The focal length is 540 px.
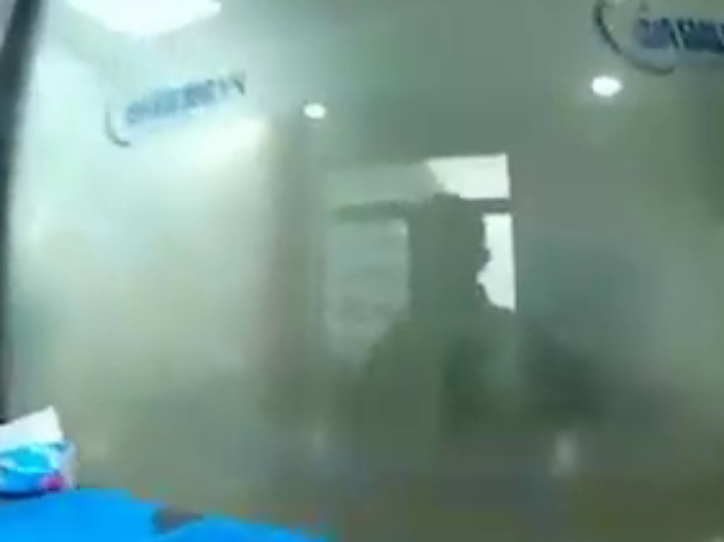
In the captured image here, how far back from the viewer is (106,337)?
26.77 inches

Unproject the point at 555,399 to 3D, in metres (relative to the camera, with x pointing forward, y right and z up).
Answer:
(0.471, 0.181, -0.111)

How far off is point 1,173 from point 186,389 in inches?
23.21

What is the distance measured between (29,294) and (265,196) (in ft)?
1.516

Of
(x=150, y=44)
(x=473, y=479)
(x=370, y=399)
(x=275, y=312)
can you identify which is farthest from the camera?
(x=150, y=44)

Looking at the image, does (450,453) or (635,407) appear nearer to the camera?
(635,407)

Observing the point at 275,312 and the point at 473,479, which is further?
the point at 275,312

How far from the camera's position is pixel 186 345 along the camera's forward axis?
626 mm

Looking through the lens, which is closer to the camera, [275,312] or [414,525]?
[414,525]

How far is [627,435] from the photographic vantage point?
0.441 metres

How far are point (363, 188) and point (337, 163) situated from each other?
0.043m

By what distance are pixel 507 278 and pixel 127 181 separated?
1.682ft

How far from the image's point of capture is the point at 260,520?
56.1 centimetres

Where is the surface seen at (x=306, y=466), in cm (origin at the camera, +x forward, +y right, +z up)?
(55.0, -5.6, -20.7)

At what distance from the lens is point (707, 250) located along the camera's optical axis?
434 mm

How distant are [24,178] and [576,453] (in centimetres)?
91.2

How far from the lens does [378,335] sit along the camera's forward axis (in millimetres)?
540

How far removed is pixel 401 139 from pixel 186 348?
348 mm

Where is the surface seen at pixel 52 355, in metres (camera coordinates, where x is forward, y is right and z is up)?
(0.723, -0.467, -0.118)

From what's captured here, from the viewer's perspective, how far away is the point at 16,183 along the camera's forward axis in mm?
810

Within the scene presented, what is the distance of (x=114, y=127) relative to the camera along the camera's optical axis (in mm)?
720

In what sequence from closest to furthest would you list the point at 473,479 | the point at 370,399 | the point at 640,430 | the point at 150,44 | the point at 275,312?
the point at 640,430
the point at 473,479
the point at 370,399
the point at 275,312
the point at 150,44

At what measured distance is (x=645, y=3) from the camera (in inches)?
18.63
